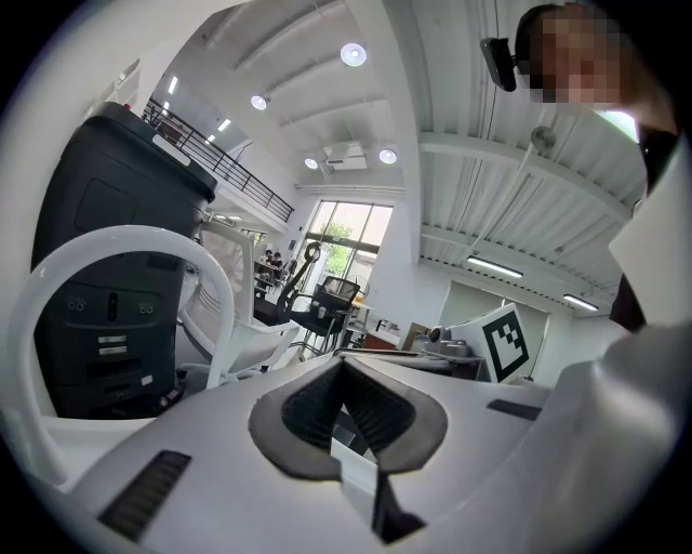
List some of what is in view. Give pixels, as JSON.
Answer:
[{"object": "faucet arch", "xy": [119, 241]}]

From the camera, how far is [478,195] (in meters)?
1.580

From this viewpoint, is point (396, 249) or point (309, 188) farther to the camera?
point (309, 188)

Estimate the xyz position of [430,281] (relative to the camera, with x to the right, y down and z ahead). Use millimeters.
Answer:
(2352, 114, 4029)

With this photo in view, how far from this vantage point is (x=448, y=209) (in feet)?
6.962

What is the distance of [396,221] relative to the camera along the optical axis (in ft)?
15.282

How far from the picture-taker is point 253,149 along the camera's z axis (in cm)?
407.5

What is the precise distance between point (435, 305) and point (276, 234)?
6.089m

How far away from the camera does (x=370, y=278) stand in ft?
15.194

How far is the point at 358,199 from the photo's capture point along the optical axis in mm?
5322

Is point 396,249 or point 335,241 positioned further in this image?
point 335,241

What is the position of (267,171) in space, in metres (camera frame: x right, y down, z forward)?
(-2.578, -3.666, 4.763)

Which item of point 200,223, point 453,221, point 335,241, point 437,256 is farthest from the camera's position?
point 335,241

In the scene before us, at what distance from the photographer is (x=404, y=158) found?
1.386 metres

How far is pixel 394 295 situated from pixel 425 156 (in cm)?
344.0

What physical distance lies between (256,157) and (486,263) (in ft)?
22.429

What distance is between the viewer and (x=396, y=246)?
452.9 cm

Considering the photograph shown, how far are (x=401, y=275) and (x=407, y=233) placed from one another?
1264 mm
